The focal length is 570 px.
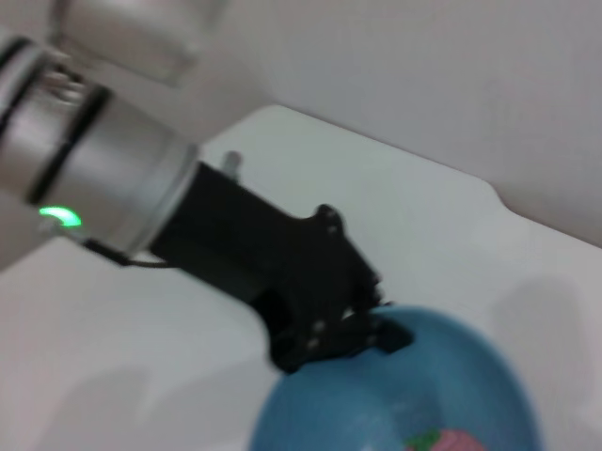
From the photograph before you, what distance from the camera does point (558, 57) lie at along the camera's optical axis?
40.0 cm

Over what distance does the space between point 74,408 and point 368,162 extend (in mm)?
362

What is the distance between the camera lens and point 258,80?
75.1 cm

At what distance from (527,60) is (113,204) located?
0.33 metres

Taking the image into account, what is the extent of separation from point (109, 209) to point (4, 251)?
0.63 metres

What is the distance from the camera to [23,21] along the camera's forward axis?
0.66 metres

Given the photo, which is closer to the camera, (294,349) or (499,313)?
(294,349)

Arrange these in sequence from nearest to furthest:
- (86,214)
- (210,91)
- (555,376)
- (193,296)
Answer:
(86,214)
(555,376)
(193,296)
(210,91)

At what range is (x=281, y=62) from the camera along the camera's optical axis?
679 millimetres

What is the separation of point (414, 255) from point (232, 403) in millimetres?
193

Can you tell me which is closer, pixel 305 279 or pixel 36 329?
pixel 305 279

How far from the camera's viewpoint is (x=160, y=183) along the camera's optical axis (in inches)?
9.24

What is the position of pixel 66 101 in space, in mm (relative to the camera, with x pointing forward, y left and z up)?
(224, 94, 49)

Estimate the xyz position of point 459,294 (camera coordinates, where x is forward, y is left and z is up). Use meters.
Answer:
(0.446, -0.119, -0.053)

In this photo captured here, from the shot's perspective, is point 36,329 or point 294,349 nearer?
point 294,349

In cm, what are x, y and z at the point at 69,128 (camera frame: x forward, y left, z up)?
(22.1, 9.2, 3.8)

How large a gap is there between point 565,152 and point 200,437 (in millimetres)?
351

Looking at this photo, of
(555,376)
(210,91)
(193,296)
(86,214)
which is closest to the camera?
(86,214)

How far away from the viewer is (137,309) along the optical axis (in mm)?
532

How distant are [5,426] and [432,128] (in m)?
0.46

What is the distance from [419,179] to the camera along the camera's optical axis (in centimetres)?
56.4

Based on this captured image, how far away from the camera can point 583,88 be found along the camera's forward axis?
40.1 cm

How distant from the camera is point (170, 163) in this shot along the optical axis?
239 millimetres
